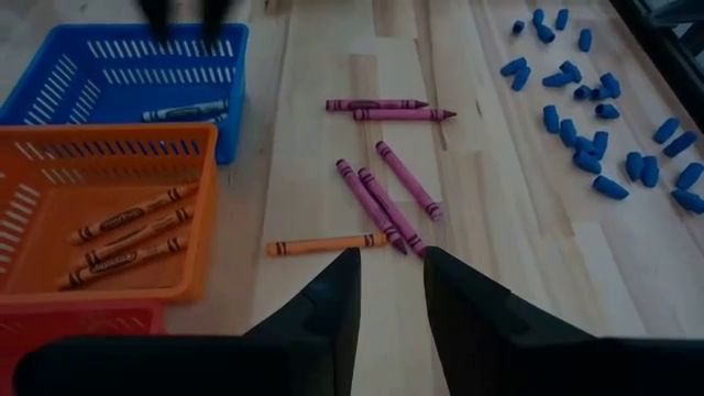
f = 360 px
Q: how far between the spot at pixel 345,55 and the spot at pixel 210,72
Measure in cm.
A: I'd say 13.3 cm.
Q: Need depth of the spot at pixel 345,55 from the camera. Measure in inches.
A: I'd estimate 14.4 in.
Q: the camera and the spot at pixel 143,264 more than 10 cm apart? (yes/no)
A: Yes.
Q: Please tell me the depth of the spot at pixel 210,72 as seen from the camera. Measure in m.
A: About 0.318 m.
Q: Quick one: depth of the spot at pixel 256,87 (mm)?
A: Its depth is about 336 mm.
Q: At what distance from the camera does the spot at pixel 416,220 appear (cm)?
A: Close to 26.8 cm.
